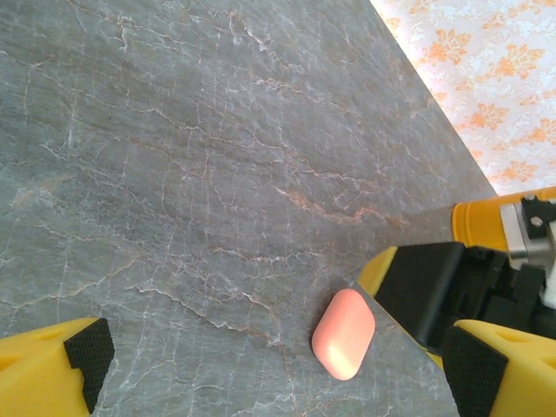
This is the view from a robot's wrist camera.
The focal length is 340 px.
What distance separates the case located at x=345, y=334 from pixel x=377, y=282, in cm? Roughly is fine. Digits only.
5

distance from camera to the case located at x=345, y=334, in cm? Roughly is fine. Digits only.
24

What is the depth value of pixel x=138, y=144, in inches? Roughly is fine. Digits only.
7

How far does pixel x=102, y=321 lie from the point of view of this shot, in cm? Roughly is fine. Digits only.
9

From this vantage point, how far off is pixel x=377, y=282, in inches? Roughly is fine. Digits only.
8

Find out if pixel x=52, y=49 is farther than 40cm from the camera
no

